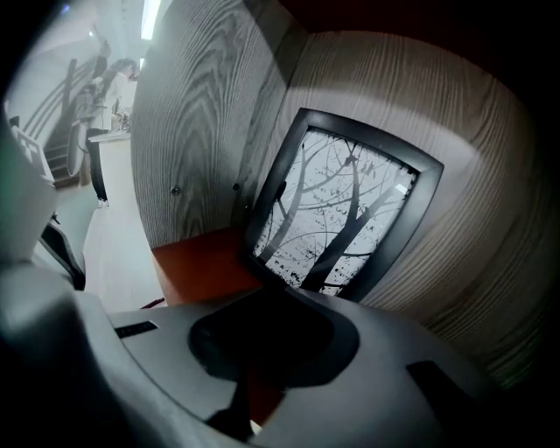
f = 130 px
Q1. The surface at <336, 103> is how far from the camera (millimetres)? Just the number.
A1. 87

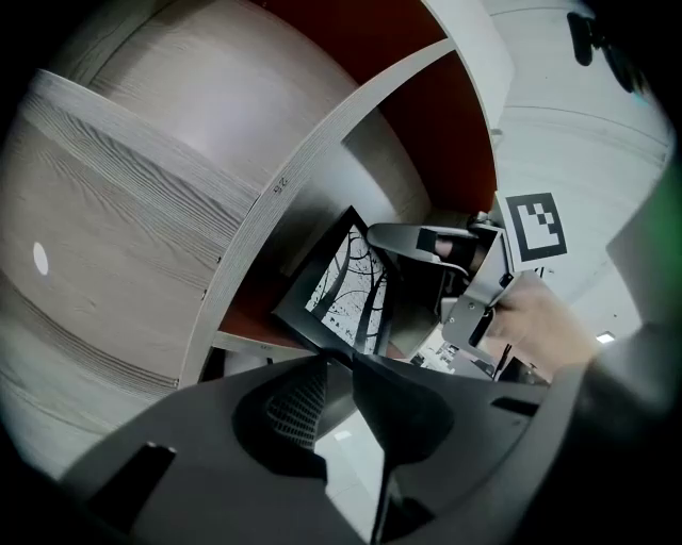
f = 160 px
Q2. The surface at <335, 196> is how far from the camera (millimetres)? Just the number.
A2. 197

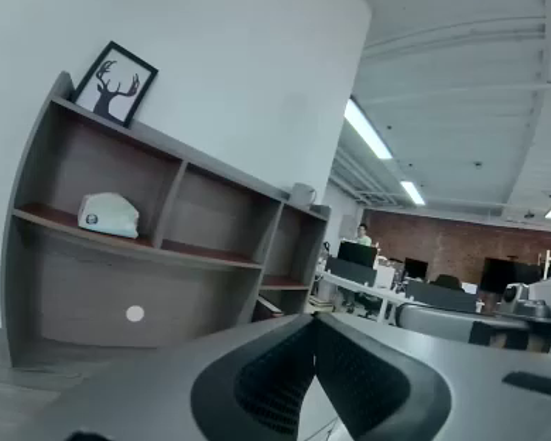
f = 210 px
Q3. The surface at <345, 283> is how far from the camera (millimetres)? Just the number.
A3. 2758

